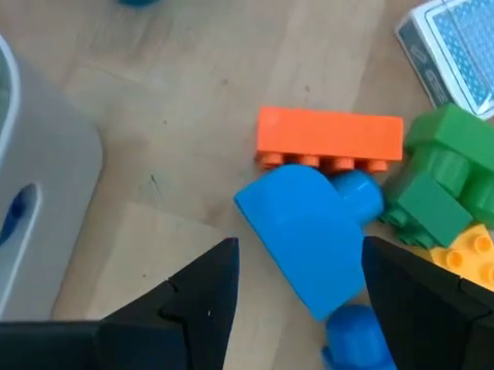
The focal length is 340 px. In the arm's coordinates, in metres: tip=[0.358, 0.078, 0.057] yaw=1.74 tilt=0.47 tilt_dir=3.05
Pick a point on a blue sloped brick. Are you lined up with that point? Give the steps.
Blue sloped brick: pixel (308, 238)
Going straight down, the gripper lands at: (283, 243)
Gap right in the image ≈ 0.010 m
Gap up in the image ≈ 0.001 m
Image right, in the arm's axes = (cos(yaw), sin(yaw)) = (cos(1.74), sin(1.74)) = (-0.168, 0.986)
Image up, in the arm's axes = (-sin(yaw), cos(yaw)) = (-0.986, -0.168)
Move = gap right · image right + gap up · image up = 0.010 · (-0.168, 0.986) + 0.001 · (-0.986, -0.168) = (-0.003, 0.010) m
New position = tip + move = (0.358, 0.078) + (-0.003, 0.010) = (0.355, 0.088) m
Distance to move = √((-0.003)² + 0.010²) = 0.010 m
Lined up (within 0.02 m)? 0.010 < 0.02, so yes
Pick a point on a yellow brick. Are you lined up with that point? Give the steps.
Yellow brick: pixel (471, 263)
Going straight down, the gripper lands at: (283, 243)
Gap right in the image ≈ 0.090 m
Gap up in the image ≈ -0.011 m
Image right, in the arm's axes = (cos(yaw), sin(yaw)) = (cos(1.74), sin(1.74)) = (-0.168, 0.986)
Image up, in the arm's axes = (-sin(yaw), cos(yaw)) = (-0.986, -0.168)
Move = gap right · image right + gap up · image up = 0.090 · (-0.168, 0.986) + (-0.011) · (-0.986, -0.168) = (-0.004, 0.091) m
New position = tip + move = (0.358, 0.078) + (-0.004, 0.091) = (0.354, 0.169) m
Distance to move = √((-0.004)² + 0.091²) = 0.091 m
Lined up (within 0.02 m)? 0.091 ≥ 0.02, so no
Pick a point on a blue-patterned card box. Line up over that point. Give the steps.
Blue-patterned card box: pixel (493, 51)
Going straight down, the gripper lands at: (283, 243)
Gap right in the image ≈ 0.110 m
Gap up in the image ≈ 0.094 m
Image right, in the arm's axes = (cos(yaw), sin(yaw)) = (cos(1.74), sin(1.74)) = (-0.168, 0.986)
Image up, in the arm's axes = (-sin(yaw), cos(yaw)) = (-0.986, -0.168)
Move = gap right · image right + gap up · image up = 0.110 · (-0.168, 0.986) + 0.094 · (-0.986, -0.168) = (-0.111, 0.093) m
New position = tip + move = (0.358, 0.078) + (-0.111, 0.093) = (0.247, 0.171) m
Distance to move = √((-0.111)² + 0.093²) = 0.145 m
Lined up already (within 0.02 m)? 0.145 ≥ 0.02, so no
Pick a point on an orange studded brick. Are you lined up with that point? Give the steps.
Orange studded brick: pixel (328, 139)
Going straight down, the gripper lands at: (283, 243)
Gap right in the image ≈ 0.020 m
Gap up in the image ≈ 0.043 m
Image right, in the arm's axes = (cos(yaw), sin(yaw)) = (cos(1.74), sin(1.74)) = (-0.168, 0.986)
Image up, in the arm's axes = (-sin(yaw), cos(yaw)) = (-0.986, -0.168)
Move = gap right · image right + gap up · image up = 0.020 · (-0.168, 0.986) + 0.043 · (-0.986, -0.168) = (-0.046, 0.012) m
New position = tip + move = (0.358, 0.078) + (-0.046, 0.012) = (0.312, 0.090) m
Distance to move = √((-0.046)² + 0.012²) = 0.048 m
Lined up (within 0.02 m)? 0.048 ≥ 0.02, so no
